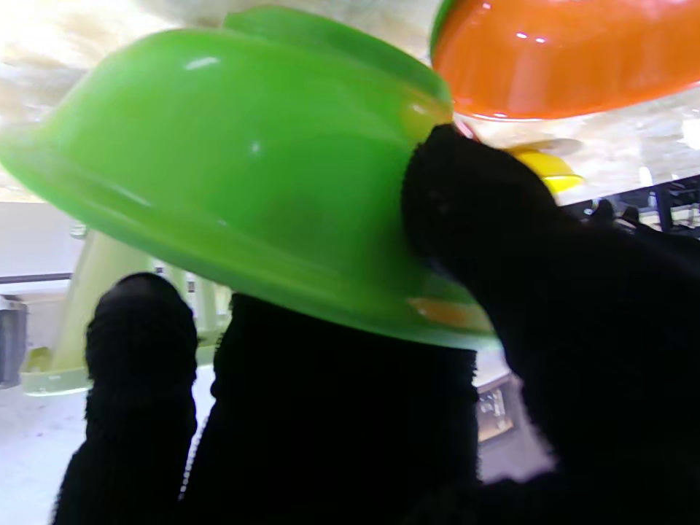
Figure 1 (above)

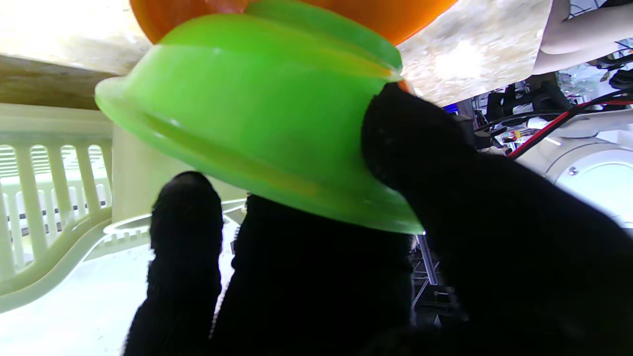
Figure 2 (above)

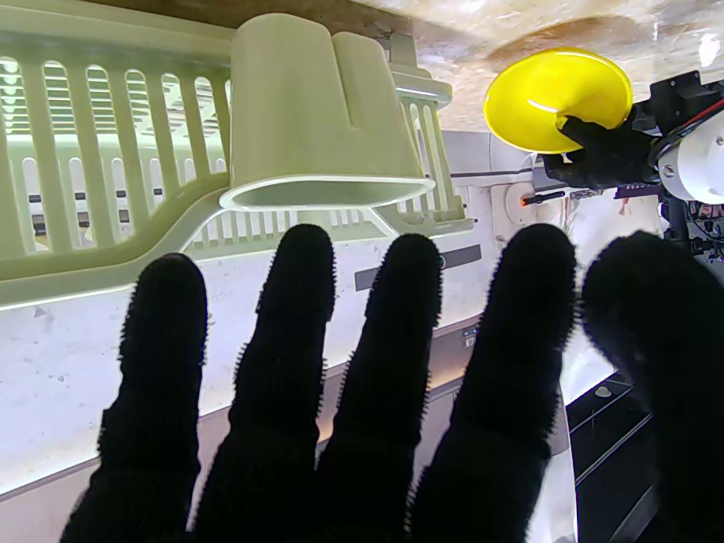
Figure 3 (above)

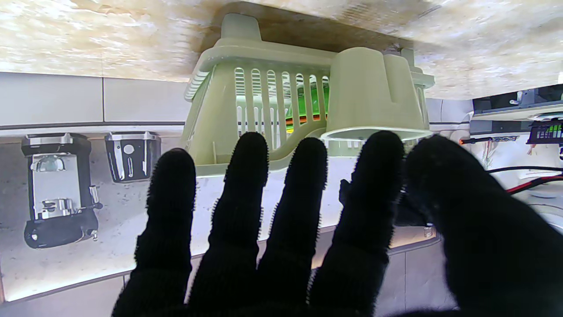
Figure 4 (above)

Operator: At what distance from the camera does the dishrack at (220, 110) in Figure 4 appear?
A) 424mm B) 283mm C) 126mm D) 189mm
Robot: B
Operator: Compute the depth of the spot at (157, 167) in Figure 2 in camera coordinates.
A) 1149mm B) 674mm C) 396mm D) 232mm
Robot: D
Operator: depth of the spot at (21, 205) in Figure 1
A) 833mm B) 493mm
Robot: B
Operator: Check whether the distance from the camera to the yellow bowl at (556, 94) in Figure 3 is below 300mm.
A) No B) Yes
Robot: A
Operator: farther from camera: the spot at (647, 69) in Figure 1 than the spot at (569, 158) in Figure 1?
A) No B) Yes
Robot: A
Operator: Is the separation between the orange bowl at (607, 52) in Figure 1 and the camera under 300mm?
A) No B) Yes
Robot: B
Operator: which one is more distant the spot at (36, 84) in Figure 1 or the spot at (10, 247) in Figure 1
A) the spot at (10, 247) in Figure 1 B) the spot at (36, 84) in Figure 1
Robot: A
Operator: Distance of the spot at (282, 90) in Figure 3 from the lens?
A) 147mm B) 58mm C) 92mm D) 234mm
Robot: D
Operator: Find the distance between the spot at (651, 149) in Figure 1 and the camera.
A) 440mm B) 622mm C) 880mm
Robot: B
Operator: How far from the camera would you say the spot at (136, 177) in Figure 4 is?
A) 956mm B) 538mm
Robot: B
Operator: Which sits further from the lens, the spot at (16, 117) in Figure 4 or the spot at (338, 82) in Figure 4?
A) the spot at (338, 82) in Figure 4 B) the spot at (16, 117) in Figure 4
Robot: B
